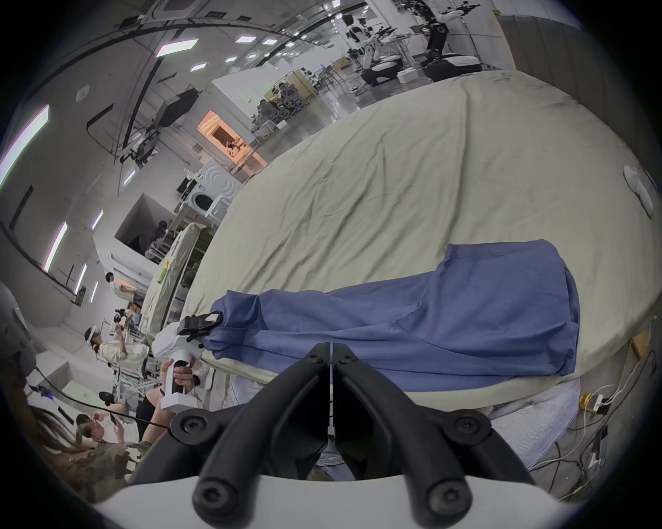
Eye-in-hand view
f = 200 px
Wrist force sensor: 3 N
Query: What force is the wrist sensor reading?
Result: 3 N
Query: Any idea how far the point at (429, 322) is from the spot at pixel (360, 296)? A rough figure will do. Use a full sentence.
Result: As the crow flies, the point at (429, 322) to the spot at pixel (360, 296) is 12 cm.
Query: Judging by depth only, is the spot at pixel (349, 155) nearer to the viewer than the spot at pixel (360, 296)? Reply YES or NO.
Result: NO
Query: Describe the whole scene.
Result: A blue garment lies on a large surface covered with a pale, wrinkled sheet, and black gripper fingers reach in from the bottom. A second white gripper with a dark tip is at the garment's left end. Behind is a big bright room with strip lights, people on the left and robotic equipment at the top.
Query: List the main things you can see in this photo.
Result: Blue garment, pale sheet, gripper, people, robots, ceiling lights, cables
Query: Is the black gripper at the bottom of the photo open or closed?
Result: The gripper is closed, with its two fingertips together.
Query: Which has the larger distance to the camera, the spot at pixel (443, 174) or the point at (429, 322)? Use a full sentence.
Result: Checking the spot at pixel (443, 174) against the point at (429, 322), the farther from the camera turns out to be the spot at pixel (443, 174).
